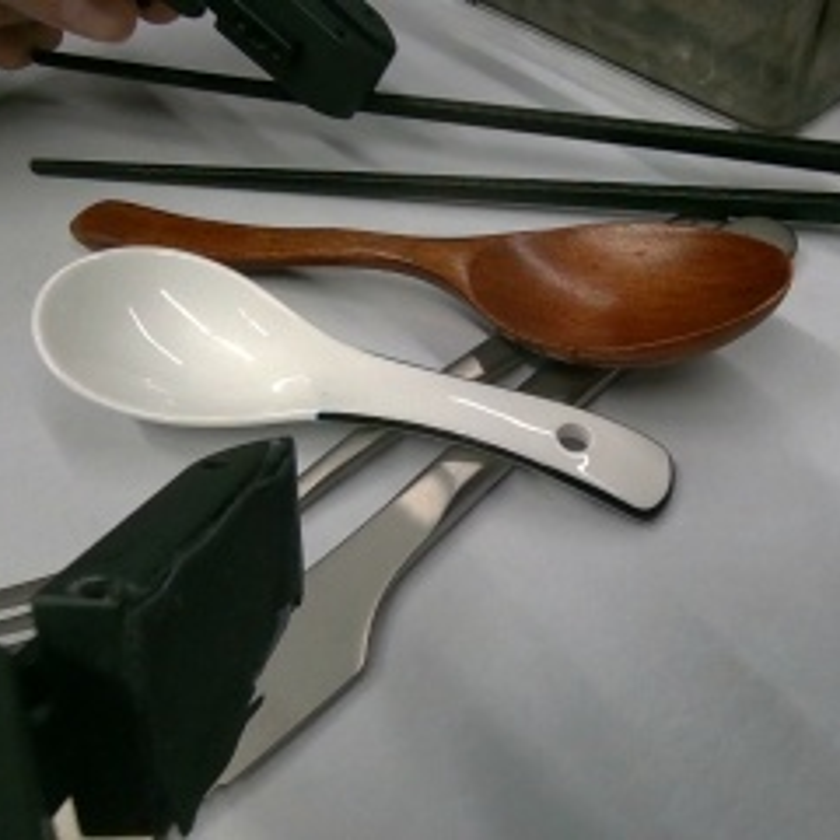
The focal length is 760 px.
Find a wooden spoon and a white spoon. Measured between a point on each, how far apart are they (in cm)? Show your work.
Wooden spoon: at (635, 292), depth: about 15.1 cm
White spoon: at (166, 337), depth: about 16.2 cm
Gap across the image: about 9.9 cm
Depth gap = 16.2 - 15.1 = 1.1 cm
Straight-line distance = sqrt(gap across the image^2 + depth gap^2) = sqrt(9.9^2 + 1.1^2) = 10.0 cm
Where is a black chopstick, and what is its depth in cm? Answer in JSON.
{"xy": [799, 152], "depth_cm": 19.3}
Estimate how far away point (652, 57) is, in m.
0.227
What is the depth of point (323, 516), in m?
0.146
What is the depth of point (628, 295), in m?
0.151
